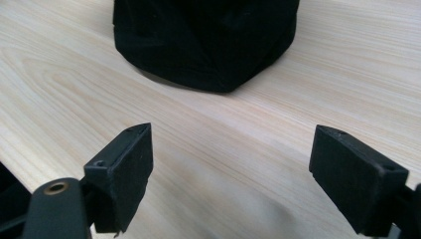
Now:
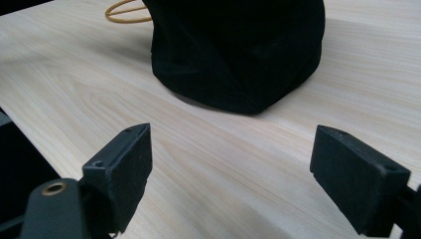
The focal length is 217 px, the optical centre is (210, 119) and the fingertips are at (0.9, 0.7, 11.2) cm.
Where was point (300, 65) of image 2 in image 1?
[273, 40]
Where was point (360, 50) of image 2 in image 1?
[334, 28]
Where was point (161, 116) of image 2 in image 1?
[125, 95]
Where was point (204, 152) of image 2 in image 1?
[171, 133]
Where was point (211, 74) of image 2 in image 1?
[178, 47]
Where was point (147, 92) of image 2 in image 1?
[110, 68]
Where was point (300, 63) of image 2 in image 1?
[273, 38]
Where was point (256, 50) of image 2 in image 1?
[226, 20]
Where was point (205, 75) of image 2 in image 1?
[171, 48]
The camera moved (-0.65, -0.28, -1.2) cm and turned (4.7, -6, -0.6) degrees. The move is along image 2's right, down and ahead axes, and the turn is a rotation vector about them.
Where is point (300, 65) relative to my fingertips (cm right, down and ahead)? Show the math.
Match in image 1: (273, 40)
Lens distortion: small
Corrected for the turn = (273, 40) rotated by (-4.7, 6, 0.6) degrees = (297, 58)
Parallax in y = 58 - 65 = -7 px, too small to triangulate
Estimated depth ≈ 18.3 cm
Right of the camera = (x - centre x) × depth / focal length = (300 - 210) × 18.3 / 217 = 7.6 cm
Down from the camera = (y - centre y) × depth / focal length = (65 - 119) × 18.3 / 217 = -4.6 cm
Offset = (right, down, depth) - fingertips = (7.6, -4.6, 18.3) - (0.9, 0.7, 11.2) = (6.7, -5.3, 7.1) cm
Between the fingers? no
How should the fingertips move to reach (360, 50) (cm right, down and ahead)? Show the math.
Match in image 1: (334, 28)
Lens distortion: small
Corrected for the turn = (334, 28) rotated by (-4.7, 6, 0.6) degrees = (363, 44)
Parallax in y = 44 - 50 = -6 px, too small to triangulate
Estimated depth ≈ 24.7 cm
Right of the camera ≈ 17.4 cm
Down from the camera ≈ -8.0 cm
Offset = (right, down, depth) - fingertips = (17.4, -8.0, 24.7) - (0.9, 0.7, 11.2) = (16.5, -8.7, 13.5) cm
Between the fingers? no
